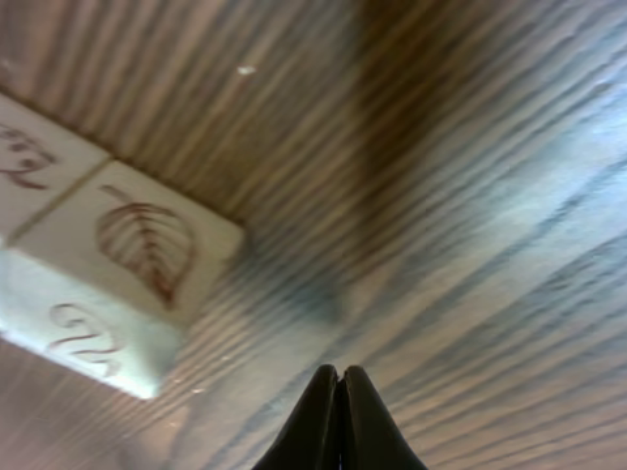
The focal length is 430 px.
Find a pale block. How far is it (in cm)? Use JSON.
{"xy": [111, 268], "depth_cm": 7.2}
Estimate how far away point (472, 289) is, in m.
0.090
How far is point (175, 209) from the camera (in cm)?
8.5
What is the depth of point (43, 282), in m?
0.068
